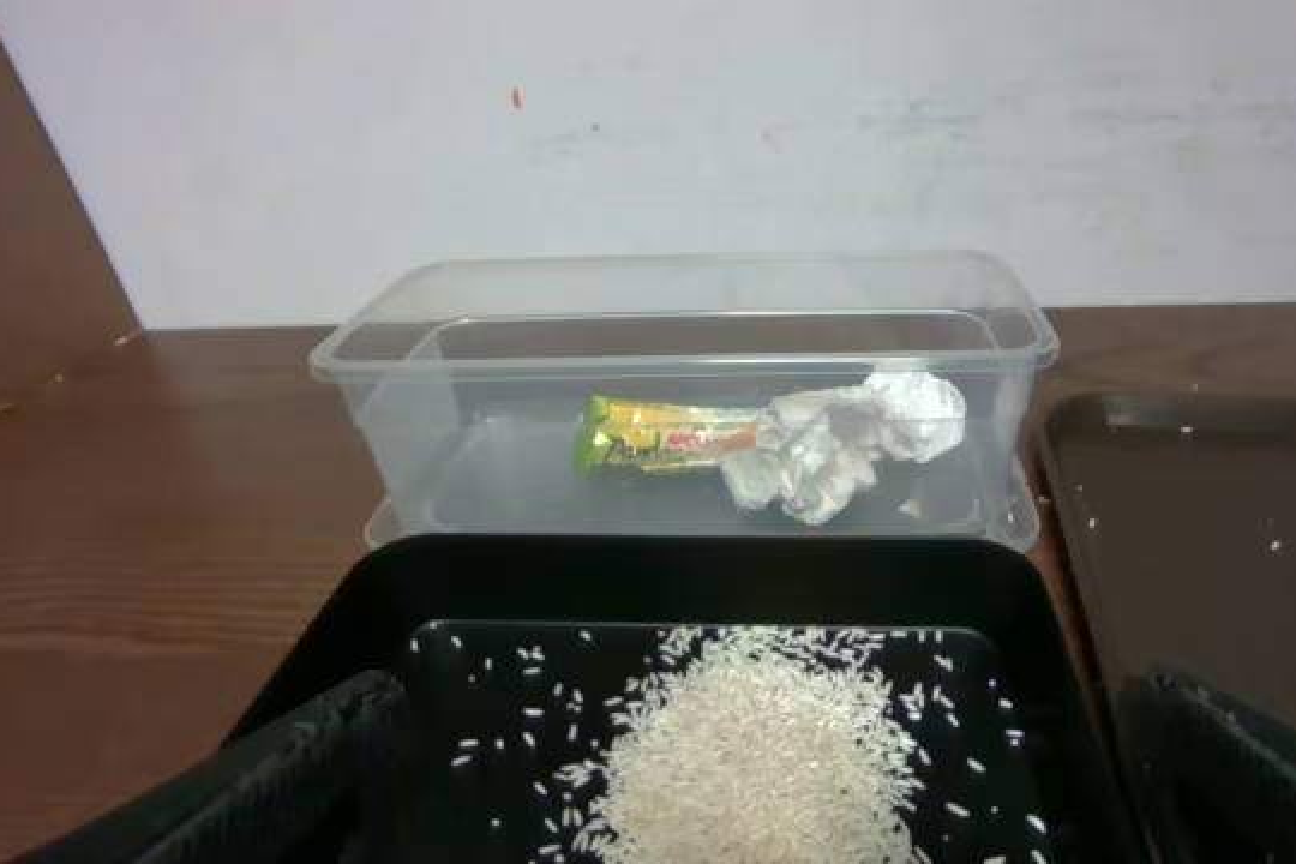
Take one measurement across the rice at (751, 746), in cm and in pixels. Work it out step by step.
Physical span ≈ 10.7 cm
Edges: (613, 746), (913, 746)
Span in pixels = 913 − 613 = 300 px
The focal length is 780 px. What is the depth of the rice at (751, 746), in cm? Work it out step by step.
Distance = focal length × physical span / span in pixels = 780 × 10.7 / 300 = 27.8 cm
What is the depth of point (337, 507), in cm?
42.4
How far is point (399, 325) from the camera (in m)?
0.399
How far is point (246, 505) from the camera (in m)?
0.430
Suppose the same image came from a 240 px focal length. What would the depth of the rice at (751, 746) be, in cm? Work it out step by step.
Distance = focal length × physical span / span in pixels = 240 × 10.7 / 300 = 8.6 cm
